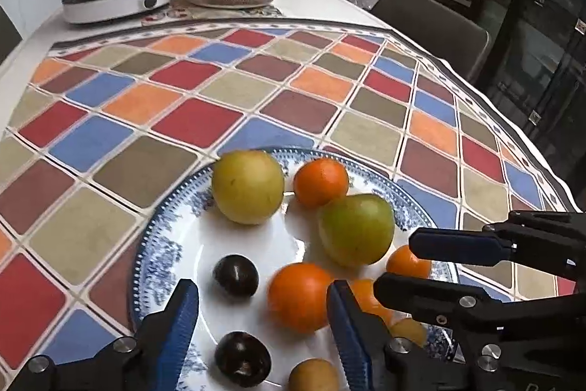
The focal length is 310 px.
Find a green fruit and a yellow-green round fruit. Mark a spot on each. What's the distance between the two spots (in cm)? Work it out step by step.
Green fruit: pixel (356, 226), depth ≈ 17.1 cm
Yellow-green round fruit: pixel (247, 178), depth ≈ 18.1 cm
Offset across the image ≈ 6.8 cm
Depth offset = 18.1 - 17.1 = 1.0 cm
Distance = √(offset across the image² + depth offset²) = √(6.8² + 1.0²) = 6.9 cm
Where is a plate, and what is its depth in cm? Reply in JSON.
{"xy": [186, 235], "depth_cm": 19.4}
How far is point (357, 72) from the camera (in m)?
0.395
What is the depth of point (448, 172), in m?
0.280
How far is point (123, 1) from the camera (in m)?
0.429
